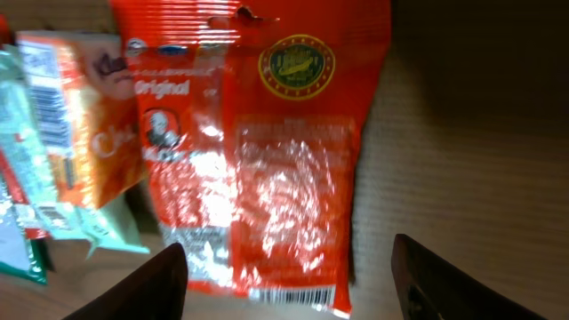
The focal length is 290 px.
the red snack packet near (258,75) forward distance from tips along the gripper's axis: 4.3 centimeters
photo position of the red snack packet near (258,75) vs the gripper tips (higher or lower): higher
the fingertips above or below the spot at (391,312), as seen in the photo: above
